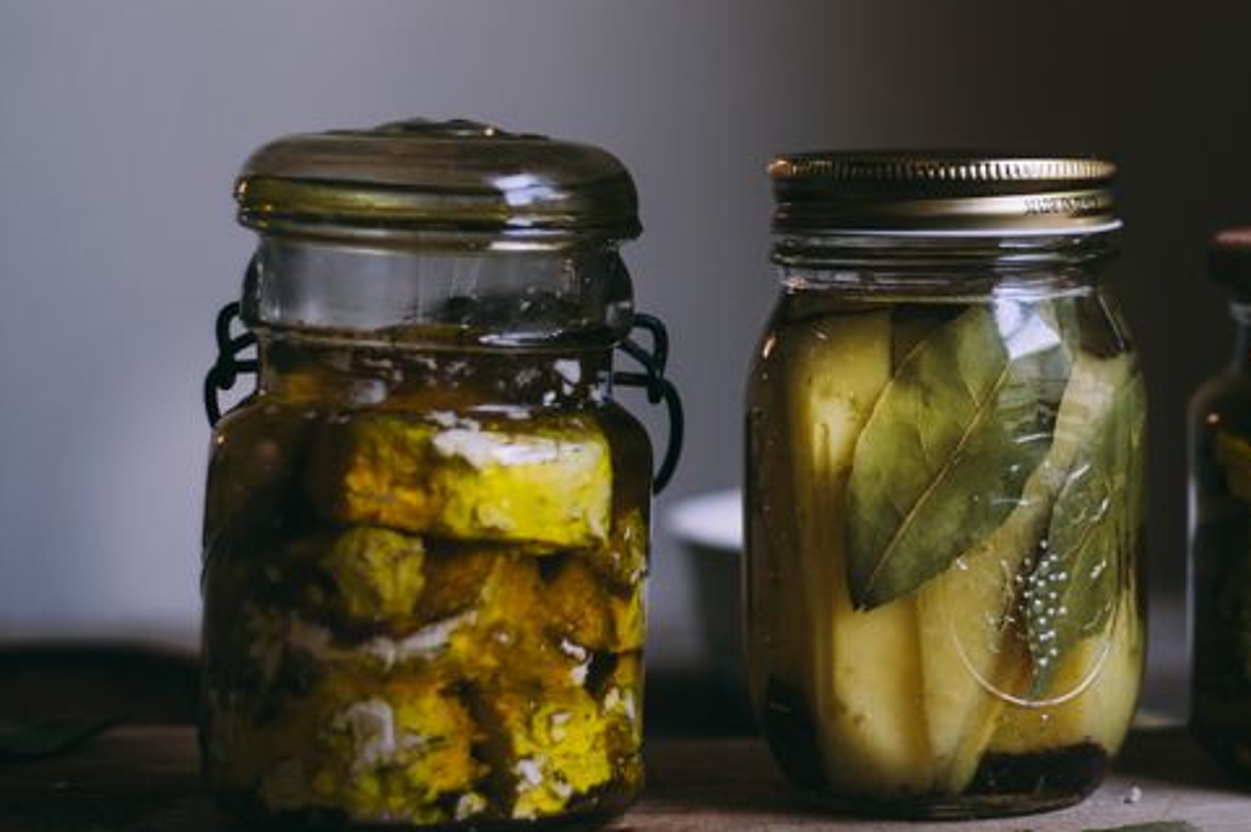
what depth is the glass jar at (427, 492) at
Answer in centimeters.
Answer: 89.1
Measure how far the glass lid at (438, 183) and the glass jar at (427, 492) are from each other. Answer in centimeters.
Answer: 6.9
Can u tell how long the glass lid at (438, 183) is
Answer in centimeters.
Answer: 8.7
